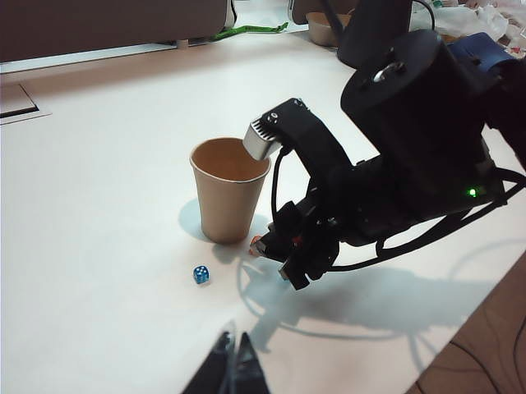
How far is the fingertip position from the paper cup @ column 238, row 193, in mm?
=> It measures 246 mm.
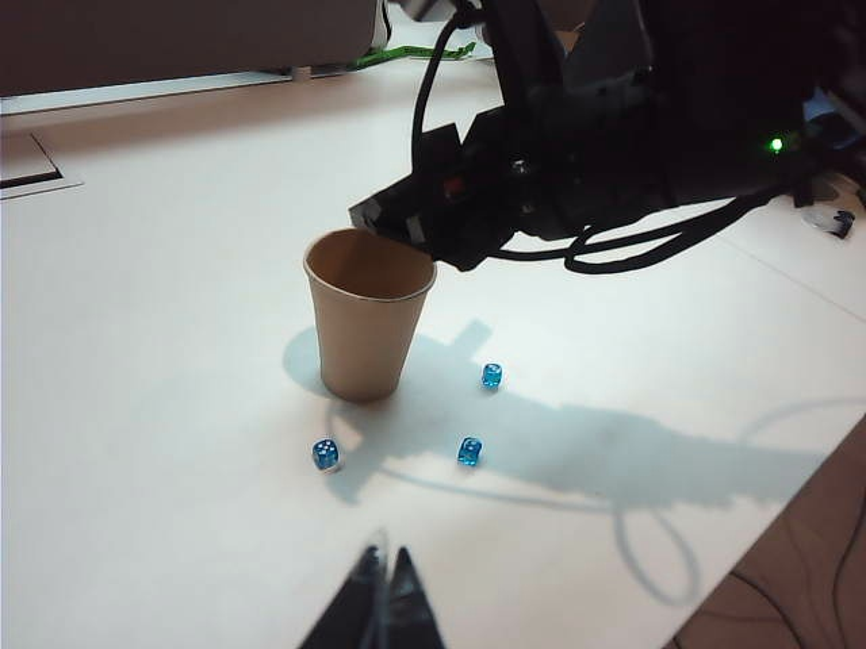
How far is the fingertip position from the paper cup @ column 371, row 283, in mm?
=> It measures 311 mm.
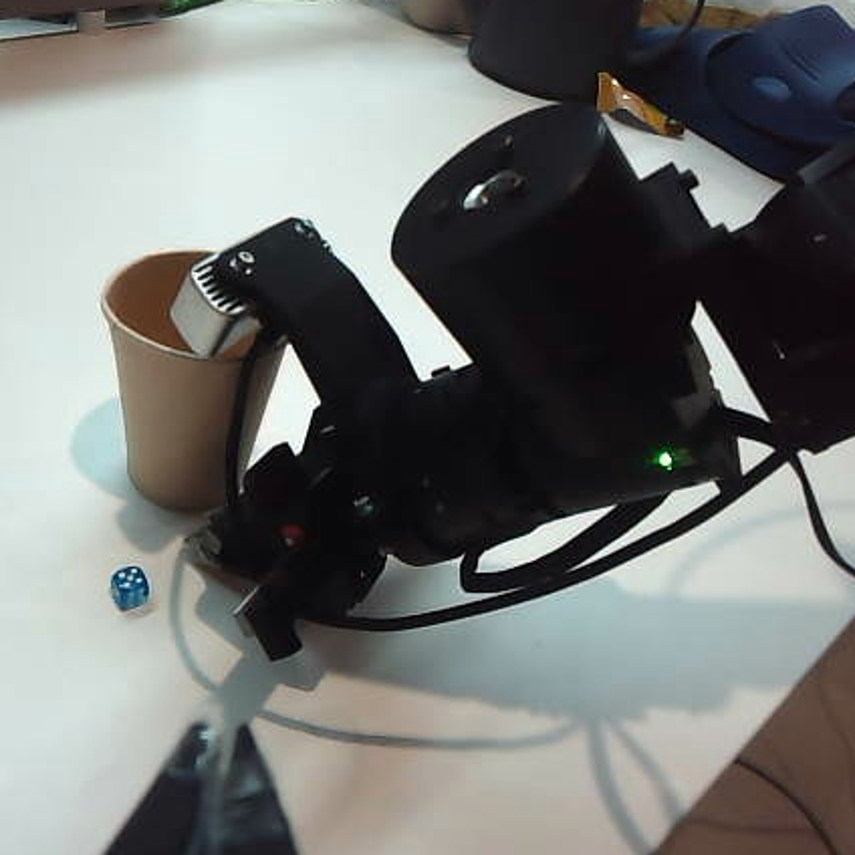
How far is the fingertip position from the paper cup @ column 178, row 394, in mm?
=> It measures 251 mm.
